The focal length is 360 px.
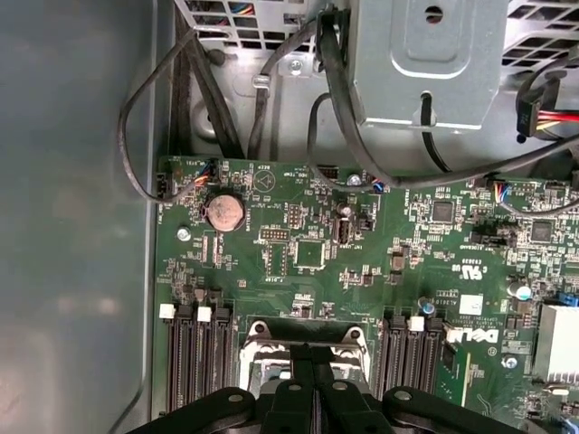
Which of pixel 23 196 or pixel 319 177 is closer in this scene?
pixel 23 196

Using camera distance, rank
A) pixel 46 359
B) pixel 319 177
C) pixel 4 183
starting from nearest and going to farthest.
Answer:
pixel 4 183 → pixel 46 359 → pixel 319 177

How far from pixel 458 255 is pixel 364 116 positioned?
124mm

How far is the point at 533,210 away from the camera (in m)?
0.203

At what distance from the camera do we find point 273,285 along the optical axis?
8.16 inches

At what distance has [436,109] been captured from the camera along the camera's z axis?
0.118 metres

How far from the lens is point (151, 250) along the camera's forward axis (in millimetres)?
205

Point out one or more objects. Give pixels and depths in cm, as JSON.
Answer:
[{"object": "cover", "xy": [303, 337], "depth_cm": 21.0}, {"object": "metal drive cage", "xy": [425, 63], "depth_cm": 11.6}]

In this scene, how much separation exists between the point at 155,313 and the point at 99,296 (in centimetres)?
5.8

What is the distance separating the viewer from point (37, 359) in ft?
0.379

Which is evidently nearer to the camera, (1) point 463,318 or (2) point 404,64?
(2) point 404,64

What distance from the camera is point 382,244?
205 millimetres

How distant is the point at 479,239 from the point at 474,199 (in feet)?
0.075

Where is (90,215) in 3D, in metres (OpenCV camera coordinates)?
(-0.079, -0.002, 0.141)

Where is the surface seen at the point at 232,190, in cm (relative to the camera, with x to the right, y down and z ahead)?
(-3.2, -1.8, 20.3)

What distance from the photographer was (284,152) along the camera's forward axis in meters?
0.215

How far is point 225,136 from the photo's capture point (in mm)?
209

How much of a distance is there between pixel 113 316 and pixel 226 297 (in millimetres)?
62
